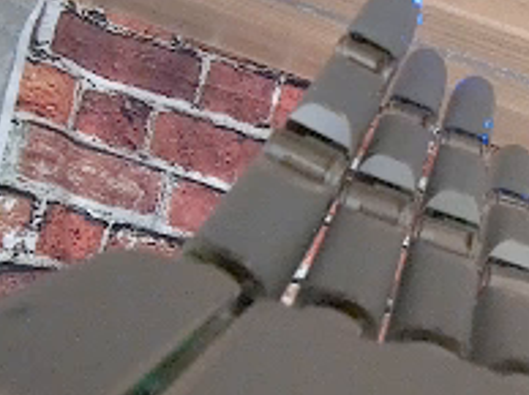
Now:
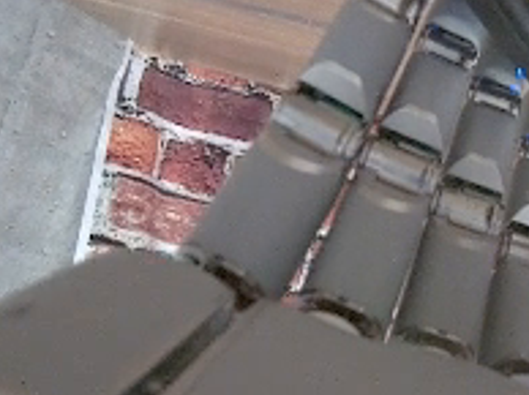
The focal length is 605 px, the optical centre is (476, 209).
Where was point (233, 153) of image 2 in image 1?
[157, 110]
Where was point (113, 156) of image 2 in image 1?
[24, 103]
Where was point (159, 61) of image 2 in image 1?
[77, 5]
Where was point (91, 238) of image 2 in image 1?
out of view
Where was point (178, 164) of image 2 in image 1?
[96, 116]
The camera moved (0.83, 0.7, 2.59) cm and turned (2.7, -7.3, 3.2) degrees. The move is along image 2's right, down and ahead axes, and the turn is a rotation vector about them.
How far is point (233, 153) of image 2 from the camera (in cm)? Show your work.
Match in image 1: (157, 110)
Lens distortion: small, but non-square pixels can throw off triangulation
Estimated depth ≈ 75.8 cm
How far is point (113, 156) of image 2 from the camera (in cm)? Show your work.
Match in image 1: (24, 103)
Lens distortion: small, but non-square pixels can throw off triangulation
Estimated depth ≈ 70.5 cm
